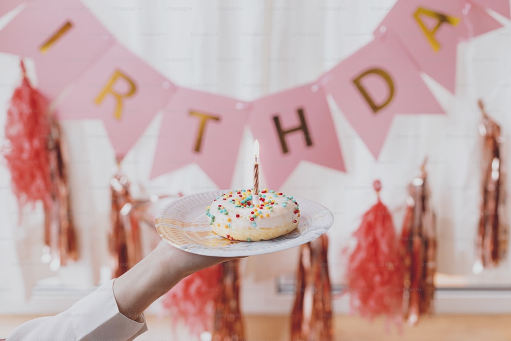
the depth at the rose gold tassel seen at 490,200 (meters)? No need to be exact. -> 1.11 m.
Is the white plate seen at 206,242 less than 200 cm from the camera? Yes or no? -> yes
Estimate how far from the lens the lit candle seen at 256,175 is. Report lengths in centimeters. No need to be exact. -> 72 cm or so.
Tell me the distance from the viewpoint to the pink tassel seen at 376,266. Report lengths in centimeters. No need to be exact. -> 112 cm, roughly.
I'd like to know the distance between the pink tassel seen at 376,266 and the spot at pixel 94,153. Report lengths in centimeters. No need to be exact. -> That's roughly 51 cm.
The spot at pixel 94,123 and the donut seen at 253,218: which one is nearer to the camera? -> The donut seen at 253,218 is closest.
